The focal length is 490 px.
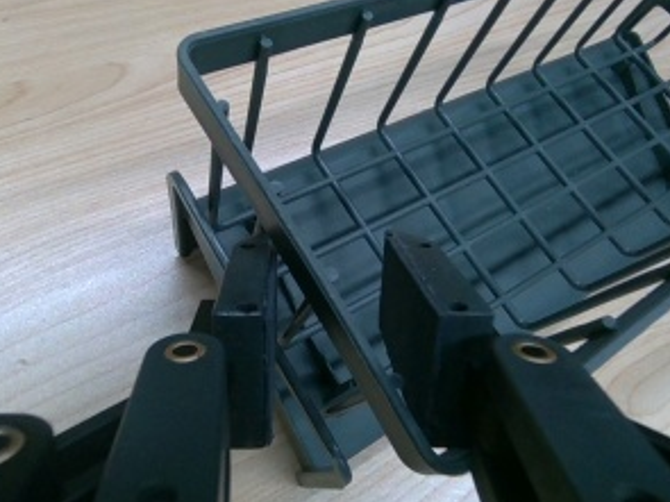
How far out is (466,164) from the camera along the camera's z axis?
0.210 meters

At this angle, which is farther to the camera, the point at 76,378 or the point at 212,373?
the point at 76,378

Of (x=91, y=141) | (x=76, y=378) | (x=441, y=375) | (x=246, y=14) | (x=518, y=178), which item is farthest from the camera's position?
(x=246, y=14)

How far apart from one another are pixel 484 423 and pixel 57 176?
0.583 ft

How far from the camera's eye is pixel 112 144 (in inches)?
7.65

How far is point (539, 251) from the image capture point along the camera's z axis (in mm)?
204

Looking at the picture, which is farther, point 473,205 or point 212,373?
point 473,205

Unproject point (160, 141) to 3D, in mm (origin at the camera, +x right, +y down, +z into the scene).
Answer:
(-74, -46, 201)

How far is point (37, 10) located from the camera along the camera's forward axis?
0.211 metres

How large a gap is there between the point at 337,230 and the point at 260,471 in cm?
8.7

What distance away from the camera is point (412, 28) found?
0.275m

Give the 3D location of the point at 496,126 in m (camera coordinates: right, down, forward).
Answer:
(0.070, -0.055, 0.222)

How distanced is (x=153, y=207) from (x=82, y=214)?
26 millimetres

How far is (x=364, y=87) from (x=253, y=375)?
0.200m

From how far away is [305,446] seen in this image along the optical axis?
0.159m

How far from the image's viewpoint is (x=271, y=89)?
229 millimetres

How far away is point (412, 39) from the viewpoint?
0.887 ft

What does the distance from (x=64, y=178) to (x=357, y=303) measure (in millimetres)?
123

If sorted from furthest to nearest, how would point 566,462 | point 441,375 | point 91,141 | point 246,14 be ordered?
point 246,14
point 91,141
point 441,375
point 566,462

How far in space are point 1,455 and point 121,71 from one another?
7.81 inches

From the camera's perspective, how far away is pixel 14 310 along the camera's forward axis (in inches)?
6.26

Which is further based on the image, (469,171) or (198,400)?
(469,171)

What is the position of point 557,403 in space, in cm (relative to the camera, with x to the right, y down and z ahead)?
(2.6, 1.8, 6.2)
